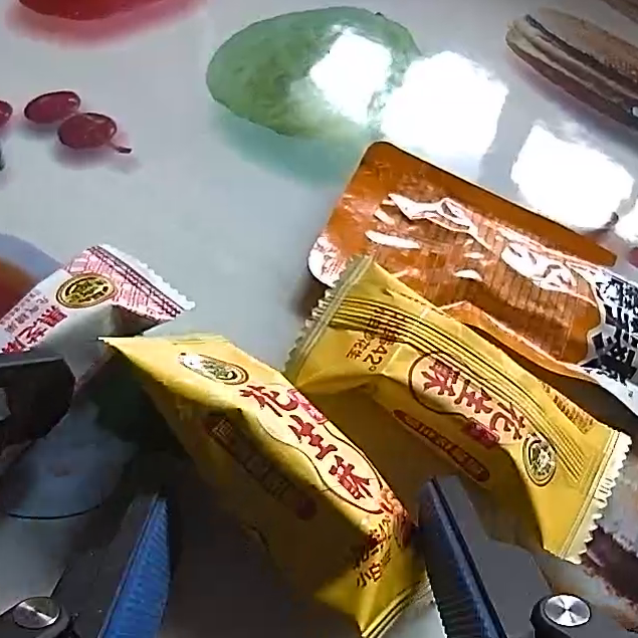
From the viewpoint of this photo, the yellow snack packet is 103 mm away.
A ruler laid along the yellow snack packet would read about 69 mm.
The width across the yellow snack packet works out to 25 mm.
